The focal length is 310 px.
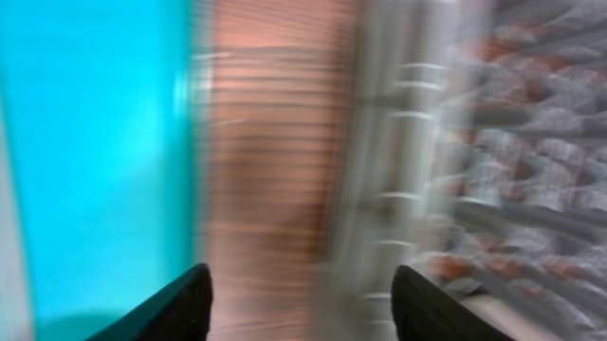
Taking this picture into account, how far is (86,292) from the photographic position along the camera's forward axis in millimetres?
191

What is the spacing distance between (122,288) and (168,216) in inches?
2.17

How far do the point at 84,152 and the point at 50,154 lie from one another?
18mm

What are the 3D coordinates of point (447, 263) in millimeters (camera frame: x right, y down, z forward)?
(113, 73, 235)

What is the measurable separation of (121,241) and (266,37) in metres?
0.16

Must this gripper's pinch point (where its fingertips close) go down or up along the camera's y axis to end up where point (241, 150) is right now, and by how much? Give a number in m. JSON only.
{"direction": "up", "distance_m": 0.047}

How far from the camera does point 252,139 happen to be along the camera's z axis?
0.652 feet

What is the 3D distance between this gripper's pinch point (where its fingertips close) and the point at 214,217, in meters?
0.12

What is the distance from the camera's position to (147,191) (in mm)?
189

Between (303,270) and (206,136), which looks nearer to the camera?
(206,136)

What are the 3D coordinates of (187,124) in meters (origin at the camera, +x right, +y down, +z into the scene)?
(-0.070, -0.027, 0.189)

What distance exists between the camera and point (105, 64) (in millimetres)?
172

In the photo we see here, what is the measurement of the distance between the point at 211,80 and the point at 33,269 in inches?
6.12

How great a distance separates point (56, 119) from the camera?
17.2cm

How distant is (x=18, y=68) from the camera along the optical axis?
0.17 m

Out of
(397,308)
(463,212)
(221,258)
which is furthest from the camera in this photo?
(463,212)

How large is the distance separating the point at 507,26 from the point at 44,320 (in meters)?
0.36

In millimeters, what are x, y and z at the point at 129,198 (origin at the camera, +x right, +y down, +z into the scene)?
(-105, 18, 187)

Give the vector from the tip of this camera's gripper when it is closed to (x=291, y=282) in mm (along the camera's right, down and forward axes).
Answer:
(-6, 46, 124)

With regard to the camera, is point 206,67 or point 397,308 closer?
point 397,308

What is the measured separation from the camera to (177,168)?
192mm

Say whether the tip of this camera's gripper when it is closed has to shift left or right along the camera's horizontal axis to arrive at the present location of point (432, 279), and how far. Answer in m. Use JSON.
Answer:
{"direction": "right", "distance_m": 0.101}

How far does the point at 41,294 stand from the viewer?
0.18m

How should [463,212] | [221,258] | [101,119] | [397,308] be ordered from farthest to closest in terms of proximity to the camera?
[463,212]
[221,258]
[101,119]
[397,308]

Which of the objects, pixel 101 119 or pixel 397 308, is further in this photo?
pixel 101 119

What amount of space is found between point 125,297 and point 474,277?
254 millimetres

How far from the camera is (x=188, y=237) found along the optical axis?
19.9cm
